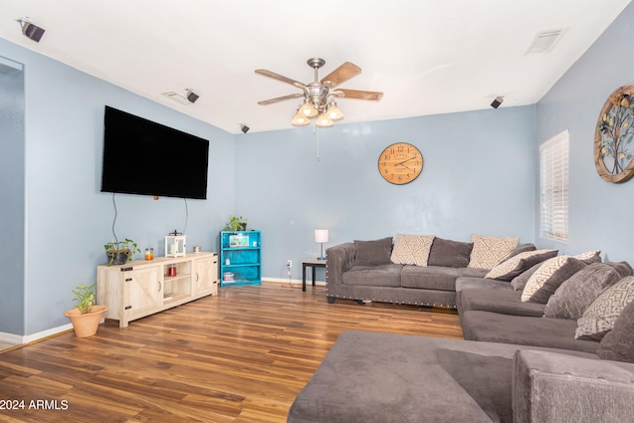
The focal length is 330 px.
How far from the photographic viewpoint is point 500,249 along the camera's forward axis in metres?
4.34

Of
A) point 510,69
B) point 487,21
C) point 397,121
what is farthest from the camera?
point 397,121

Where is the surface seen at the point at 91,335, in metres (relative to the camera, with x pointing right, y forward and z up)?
(-2.21, 3.20, -1.22)

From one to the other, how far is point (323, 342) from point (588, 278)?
209cm

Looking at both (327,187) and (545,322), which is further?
(327,187)

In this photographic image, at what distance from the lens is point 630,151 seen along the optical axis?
2378mm

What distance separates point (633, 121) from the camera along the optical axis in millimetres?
2333

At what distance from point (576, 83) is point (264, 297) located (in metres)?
4.48

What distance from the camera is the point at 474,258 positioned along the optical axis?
4.44 m

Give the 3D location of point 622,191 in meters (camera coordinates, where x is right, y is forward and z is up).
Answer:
(2.33, 2.50, 0.15)

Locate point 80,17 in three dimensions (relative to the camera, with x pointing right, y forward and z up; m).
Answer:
(-1.90, 2.62, 1.55)

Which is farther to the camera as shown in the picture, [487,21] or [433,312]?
[433,312]

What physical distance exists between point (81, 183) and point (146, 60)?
1482 millimetres

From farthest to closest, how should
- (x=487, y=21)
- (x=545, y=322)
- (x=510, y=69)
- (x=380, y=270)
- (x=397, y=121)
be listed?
(x=397, y=121), (x=380, y=270), (x=510, y=69), (x=487, y=21), (x=545, y=322)

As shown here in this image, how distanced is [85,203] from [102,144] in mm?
697

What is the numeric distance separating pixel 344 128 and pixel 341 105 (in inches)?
33.8

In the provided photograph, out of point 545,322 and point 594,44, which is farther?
point 594,44

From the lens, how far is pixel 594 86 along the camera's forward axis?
2.90 metres

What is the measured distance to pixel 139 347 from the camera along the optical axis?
2.91 metres

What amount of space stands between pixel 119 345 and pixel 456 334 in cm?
318

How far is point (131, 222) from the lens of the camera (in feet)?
13.5

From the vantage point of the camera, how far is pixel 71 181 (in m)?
3.40

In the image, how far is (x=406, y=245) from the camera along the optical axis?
190 inches
